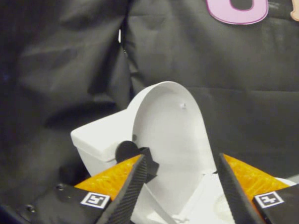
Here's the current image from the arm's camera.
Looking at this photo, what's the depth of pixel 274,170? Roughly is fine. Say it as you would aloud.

six hundred forty-four millimetres

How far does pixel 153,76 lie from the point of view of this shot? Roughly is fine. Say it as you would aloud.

six hundred ninety-eight millimetres

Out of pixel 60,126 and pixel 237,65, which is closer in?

pixel 60,126

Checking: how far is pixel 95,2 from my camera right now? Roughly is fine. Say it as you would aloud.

four hundred forty-three millimetres

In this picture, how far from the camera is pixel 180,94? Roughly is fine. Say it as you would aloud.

four hundred thirty-seven millimetres

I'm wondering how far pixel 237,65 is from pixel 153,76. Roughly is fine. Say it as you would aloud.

three hundred sixty-seven millimetres

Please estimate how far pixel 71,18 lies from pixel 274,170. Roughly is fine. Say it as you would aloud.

one thousand two hundred sixteen millimetres

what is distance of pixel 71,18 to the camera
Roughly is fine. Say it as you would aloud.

four hundred nine millimetres

